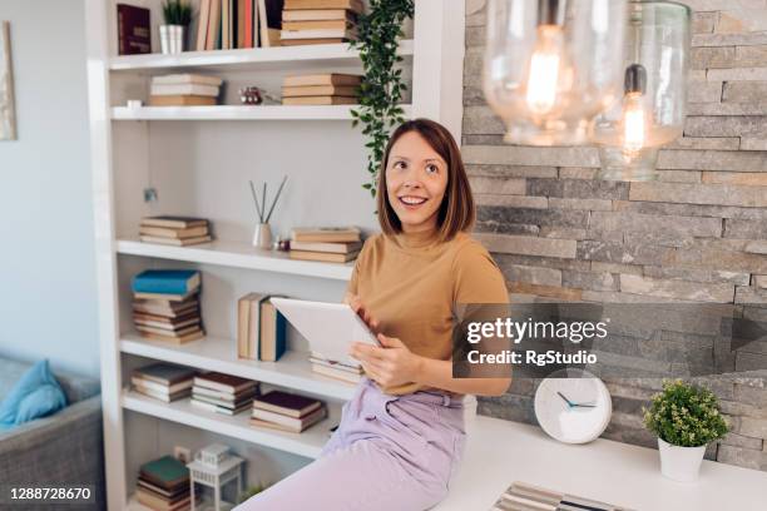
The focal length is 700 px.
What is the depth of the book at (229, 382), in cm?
259.8
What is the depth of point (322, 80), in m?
2.148
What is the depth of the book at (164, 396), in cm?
269.7
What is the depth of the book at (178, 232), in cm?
259.0
